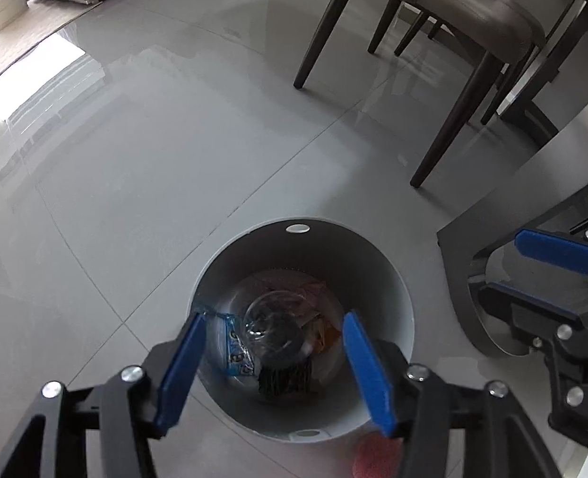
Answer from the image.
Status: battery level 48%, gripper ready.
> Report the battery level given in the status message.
48%
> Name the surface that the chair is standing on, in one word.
Floor
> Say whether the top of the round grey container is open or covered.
The top is open, with no lid on it.
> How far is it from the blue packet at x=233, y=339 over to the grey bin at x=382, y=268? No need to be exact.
About 28 centimetres apart.
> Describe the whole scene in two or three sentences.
The camera looks down at a round grey bin with some rubbish inside, standing on a glossy grey tiled floor. Black gripper parts with blue fingertips reach in from the bottom and right edges. A chair with dark legs is near the top right, and bright light reflects off the tiles at the top left.
